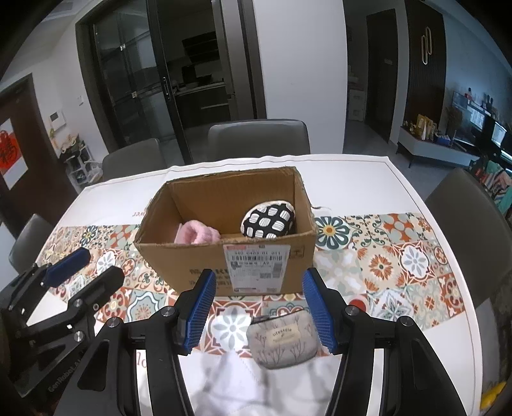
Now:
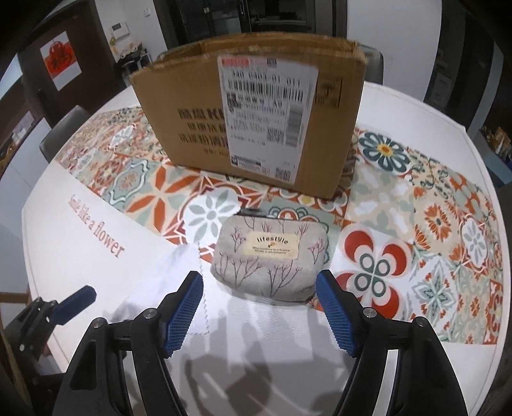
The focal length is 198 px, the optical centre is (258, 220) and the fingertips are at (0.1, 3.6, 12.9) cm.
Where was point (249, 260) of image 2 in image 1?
[276, 349]
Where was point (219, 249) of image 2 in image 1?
[254, 349]
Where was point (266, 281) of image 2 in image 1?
[291, 356]
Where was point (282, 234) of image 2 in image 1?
[285, 326]
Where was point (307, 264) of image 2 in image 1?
[308, 337]
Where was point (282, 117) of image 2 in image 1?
[269, 267]
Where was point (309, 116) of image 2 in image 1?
[286, 264]
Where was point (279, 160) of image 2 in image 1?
[268, 284]
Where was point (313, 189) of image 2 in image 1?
[292, 290]
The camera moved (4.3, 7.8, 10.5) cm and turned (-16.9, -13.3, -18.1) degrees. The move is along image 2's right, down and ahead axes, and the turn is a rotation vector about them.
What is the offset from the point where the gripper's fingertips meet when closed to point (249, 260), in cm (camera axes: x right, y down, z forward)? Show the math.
In image 1: (276, 349)
Lens distortion: too large to triangulate
Depth by eye: about 15.7 cm
Right of the camera = (x - centre x) * depth / focal length = (249 - 258) * 15.7 / 198 = -0.7 cm
Down from the camera = (y - centre y) * depth / focal length = (260 - 220) * 15.7 / 198 = 3.2 cm
From the fingertips = (right, down, depth) - fingertips = (-0.7, 3.2, 15.7) - (0.1, 3.6, 12.9) = (-0.8, -0.4, 2.8) cm
Between the fingers? no
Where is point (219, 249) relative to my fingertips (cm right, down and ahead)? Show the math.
In image 1: (254, 349)
Lens distortion: too large to triangulate
Depth by eye: about 17.2 cm
Right of the camera = (x - centre x) * depth / focal length = (219 - 258) * 17.2 / 198 = -3.4 cm
Down from the camera = (y - centre y) * depth / focal length = (249 - 220) * 17.2 / 198 = 2.5 cm
From the fingertips = (right, down, depth) - fingertips = (-3.4, 2.5, 17.2) - (0.1, 3.6, 12.9) = (-3.5, -1.1, 4.3) cm
Between the fingers? no
